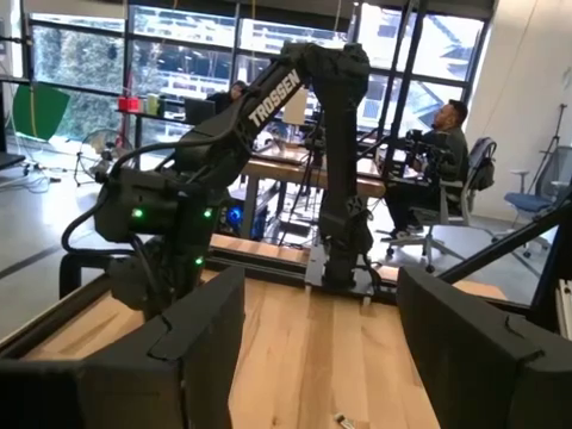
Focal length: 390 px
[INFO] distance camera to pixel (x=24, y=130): 4.43 m
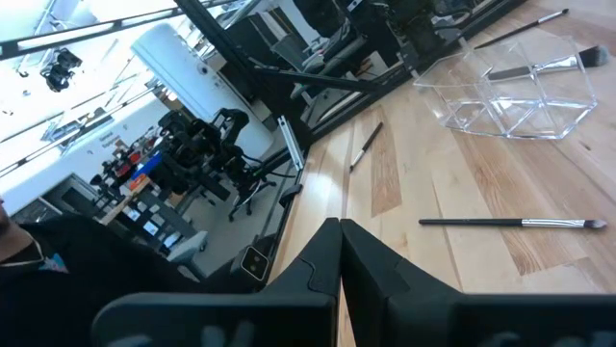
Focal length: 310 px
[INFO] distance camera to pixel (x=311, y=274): 0.07 m
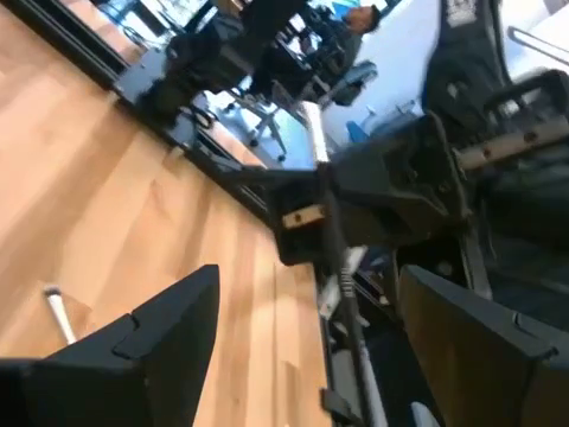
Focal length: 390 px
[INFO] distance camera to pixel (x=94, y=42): 0.52 m
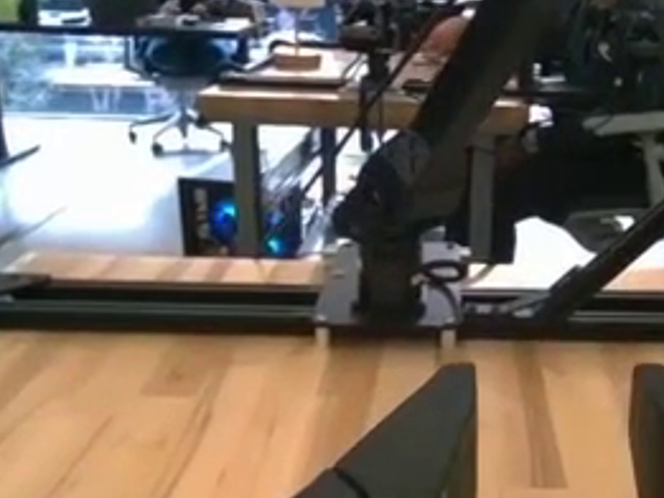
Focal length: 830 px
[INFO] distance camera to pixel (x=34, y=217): 3.72 m
